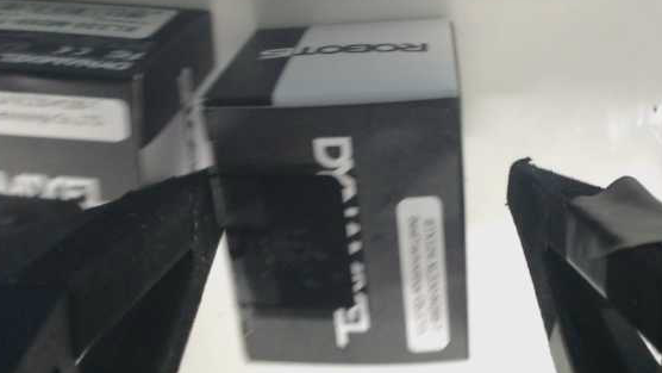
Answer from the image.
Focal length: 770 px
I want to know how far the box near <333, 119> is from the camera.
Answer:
13.5 cm
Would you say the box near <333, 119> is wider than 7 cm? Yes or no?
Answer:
no
